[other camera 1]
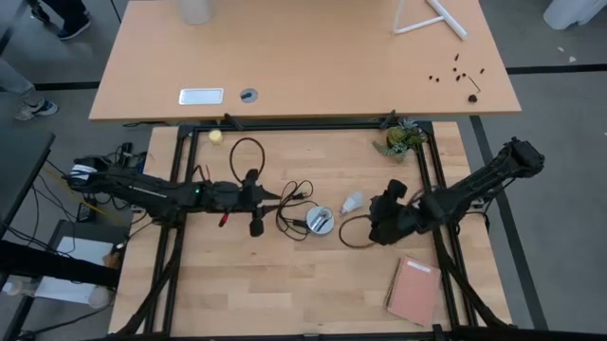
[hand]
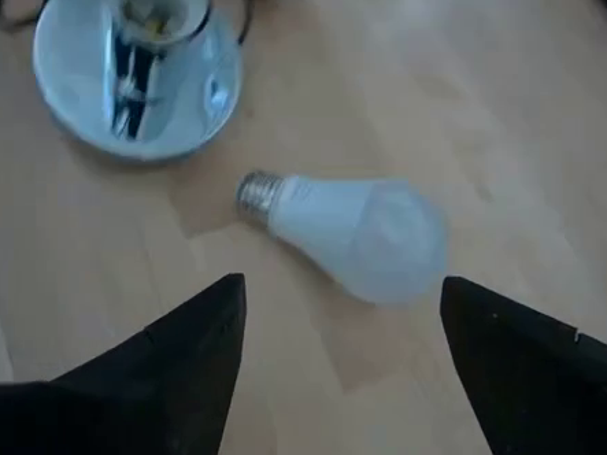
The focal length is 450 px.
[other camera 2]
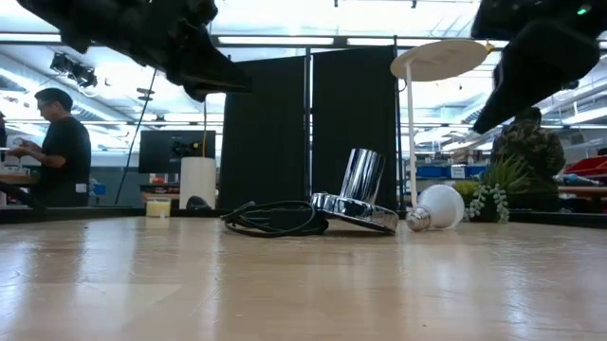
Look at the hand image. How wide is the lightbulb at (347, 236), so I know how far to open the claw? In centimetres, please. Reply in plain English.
To fit around the lightbulb at (347, 236), the fingers should spread 4.9 cm.
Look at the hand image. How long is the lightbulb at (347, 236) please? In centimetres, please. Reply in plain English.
End to end, the lightbulb at (347, 236) spans about 8.3 cm.
